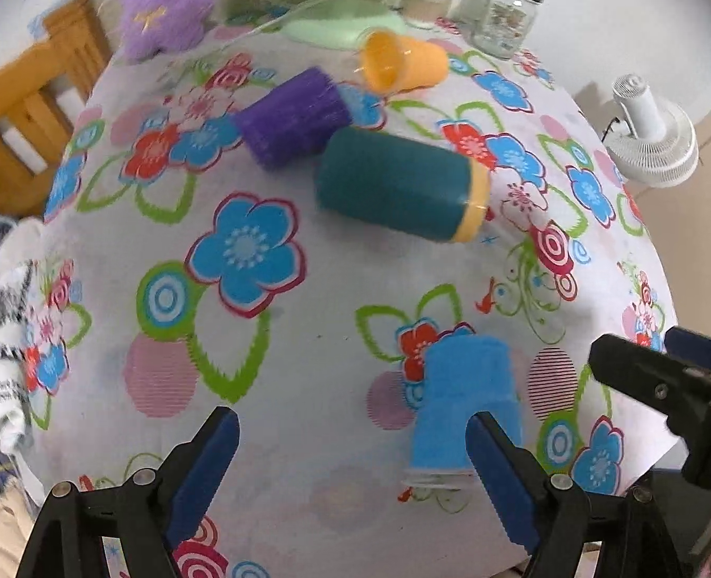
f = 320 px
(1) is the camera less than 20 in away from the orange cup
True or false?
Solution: true
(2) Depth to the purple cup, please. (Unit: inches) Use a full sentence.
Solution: The camera's distance to the purple cup comes out to 7.8 in.
